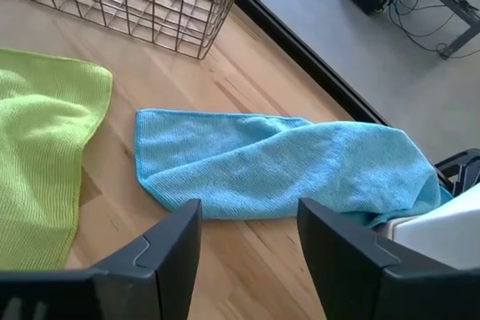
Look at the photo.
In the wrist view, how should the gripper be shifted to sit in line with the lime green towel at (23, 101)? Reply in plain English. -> 18.2 centimetres left and 1.8 centimetres up, then it's aligned.
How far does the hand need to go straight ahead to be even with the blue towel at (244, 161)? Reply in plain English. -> Approx. 17.6 centimetres.
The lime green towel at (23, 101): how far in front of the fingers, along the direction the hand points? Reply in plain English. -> Around 15.0 centimetres to go.
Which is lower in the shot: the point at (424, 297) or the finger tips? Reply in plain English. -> In the shot, the point at (424, 297) appears lower than the finger tips.
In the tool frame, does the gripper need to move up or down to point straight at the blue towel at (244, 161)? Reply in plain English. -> In the gripper's frame, pointing straight at the blue towel at (244, 161) requires the gripper to move down.
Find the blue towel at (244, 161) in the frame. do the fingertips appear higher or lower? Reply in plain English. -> The fingertips are lower in the frame.
